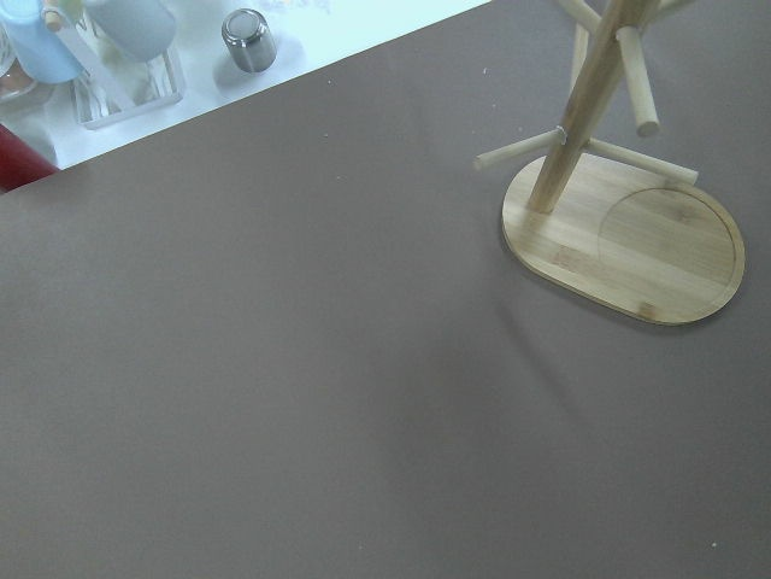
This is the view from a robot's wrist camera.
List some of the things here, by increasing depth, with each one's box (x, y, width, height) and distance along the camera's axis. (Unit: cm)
- wooden mug rack: [475, 0, 269, 324], 51.0 cm
- light blue cup: [0, 0, 83, 84], 59.4 cm
- red object: [0, 124, 59, 68], 61.0 cm
- silver metal cup: [222, 8, 54, 64], 66.6 cm

